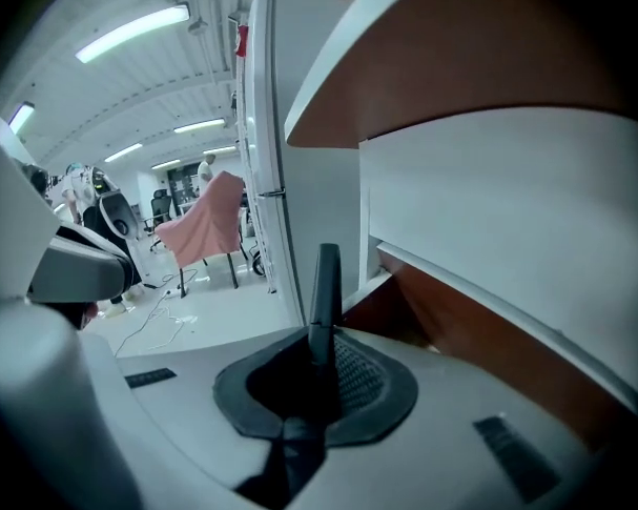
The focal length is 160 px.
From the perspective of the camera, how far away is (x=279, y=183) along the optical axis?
389 millimetres

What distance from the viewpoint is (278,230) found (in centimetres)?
42.8

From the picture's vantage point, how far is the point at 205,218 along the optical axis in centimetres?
96.7

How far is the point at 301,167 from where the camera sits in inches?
15.38

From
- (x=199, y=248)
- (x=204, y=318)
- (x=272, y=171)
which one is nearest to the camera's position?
(x=272, y=171)

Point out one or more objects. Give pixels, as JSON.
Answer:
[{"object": "open drawer", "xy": [445, 322]}, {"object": "umbrella", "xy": [325, 281]}]

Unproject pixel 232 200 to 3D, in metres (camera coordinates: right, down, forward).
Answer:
(-0.667, -0.418, 1.095)

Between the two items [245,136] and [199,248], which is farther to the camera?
[199,248]

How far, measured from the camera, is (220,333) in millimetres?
797

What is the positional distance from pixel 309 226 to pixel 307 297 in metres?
0.254

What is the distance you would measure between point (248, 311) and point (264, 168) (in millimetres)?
912

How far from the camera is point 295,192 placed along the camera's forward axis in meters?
0.413

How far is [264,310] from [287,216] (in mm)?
768

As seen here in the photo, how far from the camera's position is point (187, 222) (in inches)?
36.36

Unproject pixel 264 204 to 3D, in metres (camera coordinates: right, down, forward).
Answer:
(-0.146, -0.134, 0.397)

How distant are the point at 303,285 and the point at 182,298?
4.097 feet

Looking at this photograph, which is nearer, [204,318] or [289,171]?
[289,171]

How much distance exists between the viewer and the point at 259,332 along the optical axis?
821mm
